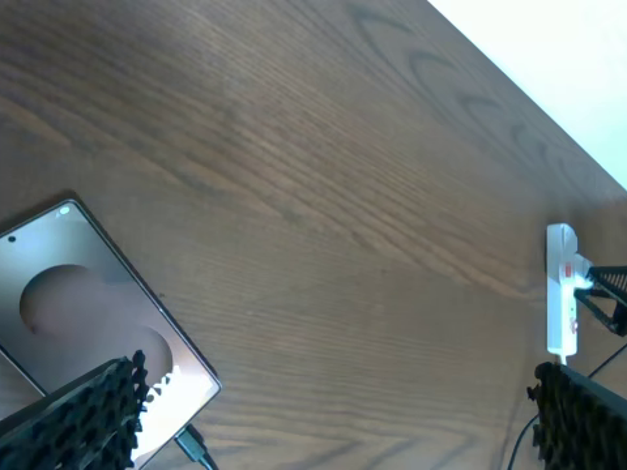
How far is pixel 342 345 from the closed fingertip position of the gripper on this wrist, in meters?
0.305

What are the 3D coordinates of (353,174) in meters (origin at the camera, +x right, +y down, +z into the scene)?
(0.041, -0.061, 0.426)

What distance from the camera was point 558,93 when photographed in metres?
0.681

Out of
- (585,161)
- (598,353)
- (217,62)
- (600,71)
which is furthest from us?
(585,161)

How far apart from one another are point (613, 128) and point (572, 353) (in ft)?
1.426

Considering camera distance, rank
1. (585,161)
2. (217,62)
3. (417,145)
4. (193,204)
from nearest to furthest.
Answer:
(193,204) → (217,62) → (417,145) → (585,161)

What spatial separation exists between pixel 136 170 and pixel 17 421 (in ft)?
0.838

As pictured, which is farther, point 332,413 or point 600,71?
point 600,71

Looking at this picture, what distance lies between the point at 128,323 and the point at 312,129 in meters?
0.229

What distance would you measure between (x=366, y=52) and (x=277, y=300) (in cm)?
28.7

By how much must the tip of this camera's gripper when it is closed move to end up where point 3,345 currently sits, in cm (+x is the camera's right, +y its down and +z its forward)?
(-17.6, 2.7, 15.0)

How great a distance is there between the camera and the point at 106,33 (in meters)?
0.303

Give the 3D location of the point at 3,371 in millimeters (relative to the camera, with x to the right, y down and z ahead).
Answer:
(-171, 76, 249)

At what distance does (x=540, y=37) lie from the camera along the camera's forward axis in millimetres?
573

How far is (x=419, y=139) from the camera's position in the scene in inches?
19.61

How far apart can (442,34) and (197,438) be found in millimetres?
545

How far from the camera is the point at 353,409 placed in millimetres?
390

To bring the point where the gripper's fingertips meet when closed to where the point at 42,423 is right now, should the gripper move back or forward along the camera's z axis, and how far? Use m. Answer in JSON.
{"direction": "back", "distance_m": 0.024}

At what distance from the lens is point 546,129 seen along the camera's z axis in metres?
0.721

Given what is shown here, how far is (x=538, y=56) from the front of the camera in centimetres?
60.9

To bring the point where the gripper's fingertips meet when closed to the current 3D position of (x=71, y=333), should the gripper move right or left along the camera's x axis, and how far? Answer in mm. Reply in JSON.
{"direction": "left", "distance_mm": 151}

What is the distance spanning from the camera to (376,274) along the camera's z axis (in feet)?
1.404

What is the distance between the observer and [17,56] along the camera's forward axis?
272mm

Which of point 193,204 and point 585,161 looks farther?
point 585,161

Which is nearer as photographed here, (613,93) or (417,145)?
(417,145)

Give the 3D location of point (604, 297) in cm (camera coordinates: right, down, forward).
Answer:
(43.8, 9.4, 60.0)

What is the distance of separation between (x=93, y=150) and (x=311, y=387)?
0.246 m
